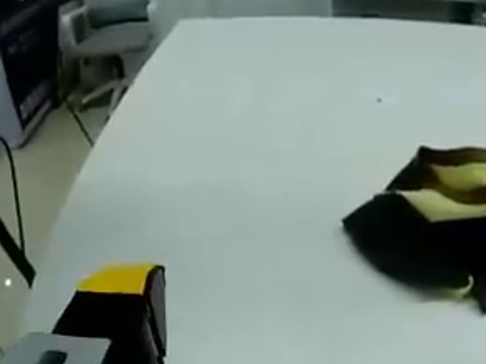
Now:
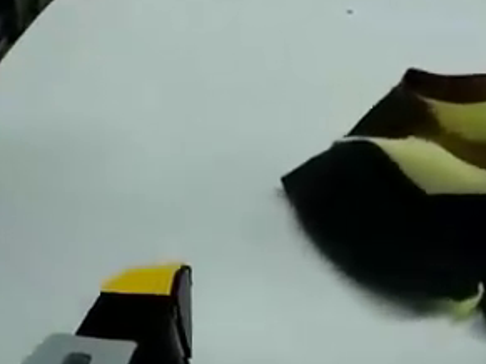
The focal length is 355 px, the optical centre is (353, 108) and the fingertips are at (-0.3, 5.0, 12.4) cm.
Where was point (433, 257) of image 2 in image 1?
[437, 261]
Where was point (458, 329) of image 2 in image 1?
[457, 309]
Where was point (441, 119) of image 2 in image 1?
[439, 176]
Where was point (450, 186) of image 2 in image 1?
[443, 216]
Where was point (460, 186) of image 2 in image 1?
[449, 215]
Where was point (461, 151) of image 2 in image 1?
[451, 194]
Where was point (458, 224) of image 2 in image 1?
[451, 239]
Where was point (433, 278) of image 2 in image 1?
[438, 273]
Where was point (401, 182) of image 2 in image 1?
[416, 217]
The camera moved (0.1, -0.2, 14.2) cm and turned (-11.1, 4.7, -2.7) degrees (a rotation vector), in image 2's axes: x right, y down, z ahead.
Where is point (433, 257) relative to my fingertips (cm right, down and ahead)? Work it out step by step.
Match in image 1: (437, 261)
Lens distortion: too large to triangulate
Depth by eye ≈ 19.2 cm
Right of the camera ≈ 4.7 cm
Down from the camera ≈ 8.7 cm
Offset = (right, down, depth) − fingertips = (4.7, 8.7, 19.2) − (-0.3, 5.0, 12.4) = (5.0, 3.7, 6.8) cm
Between the fingers? no
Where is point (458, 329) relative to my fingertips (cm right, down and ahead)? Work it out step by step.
Match in image 1: (457, 309)
Lens distortion: large, but it has little effect on this depth
Without the rotation = (457, 309) rotated by (11.1, -4.7, 2.7) degrees = (412, 227)
Shift in y = 227 − 329 = -102 px
Pixels from centre = 227 − 108 = 119 px
Depth = (focal length × move down − pixels from centre × move ahead) ÷ shift = (355 × (-0.2) − 119 × 14.2) ÷ (-102) = (-71 − 1689.8) ÷ (-102) = -1760.8 ÷ (-102) = 17.3 cm
Right of the camera ≈ 6.2 cm
Down from the camera ≈ 13.1 cm
Offset = (right, down, depth) − fingertips = (6.2, 13.1, 17.3) − (-0.3, 5.0, 12.4) = (6.5, 8.1, 4.9) cm
Between the fingers? no
